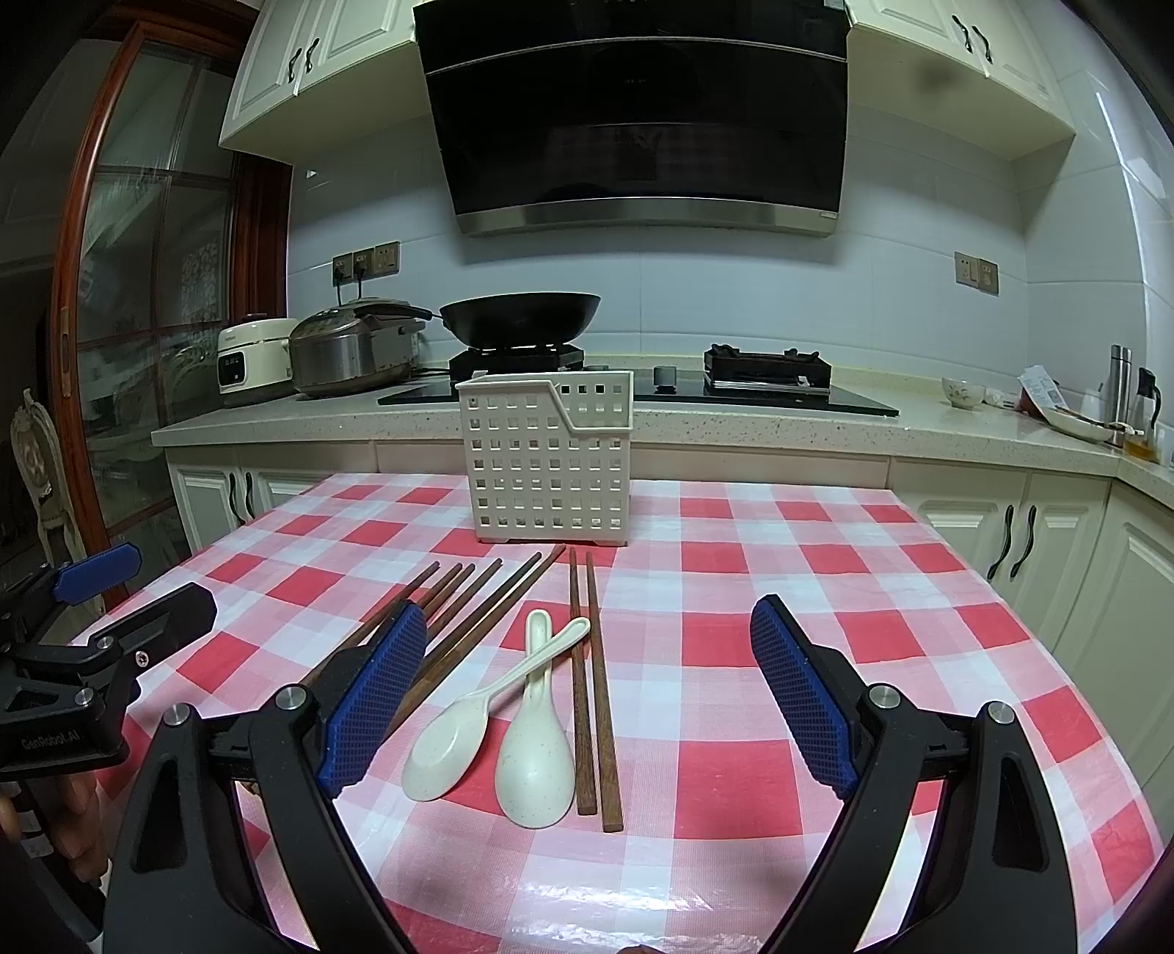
Which direction, right or left from the camera's perspective, does the wok travel if someone pushes it directly away from the white rice cooker?
right
In a horizontally flipped copy of this photo, which side would the wok be on compared with the white rice cooker, right or left?
left
